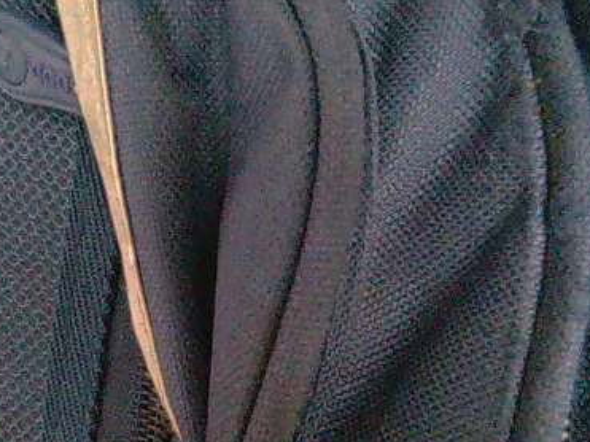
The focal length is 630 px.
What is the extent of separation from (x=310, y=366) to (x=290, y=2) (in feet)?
0.14

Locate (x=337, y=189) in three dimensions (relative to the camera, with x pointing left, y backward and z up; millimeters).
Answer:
(-5, -73, 3)

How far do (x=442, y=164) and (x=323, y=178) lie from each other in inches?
0.74

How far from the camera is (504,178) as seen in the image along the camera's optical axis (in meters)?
0.08

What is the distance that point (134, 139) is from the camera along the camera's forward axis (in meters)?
0.08

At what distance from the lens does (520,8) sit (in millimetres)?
86

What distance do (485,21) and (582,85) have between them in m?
0.01

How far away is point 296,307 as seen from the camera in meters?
0.07

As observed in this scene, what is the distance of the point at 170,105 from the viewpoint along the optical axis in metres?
0.08

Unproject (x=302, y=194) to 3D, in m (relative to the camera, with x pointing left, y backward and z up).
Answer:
(-0.001, -0.074, 0.003)

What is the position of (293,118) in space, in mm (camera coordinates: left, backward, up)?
(0, -76, 12)

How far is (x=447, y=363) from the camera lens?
0.08 metres

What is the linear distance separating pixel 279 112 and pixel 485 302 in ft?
0.11

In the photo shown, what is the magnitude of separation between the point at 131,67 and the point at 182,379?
4.2cm

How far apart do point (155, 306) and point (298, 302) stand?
21mm

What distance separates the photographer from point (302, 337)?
7.0 centimetres

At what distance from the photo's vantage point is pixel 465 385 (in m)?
0.08

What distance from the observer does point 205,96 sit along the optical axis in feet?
0.28
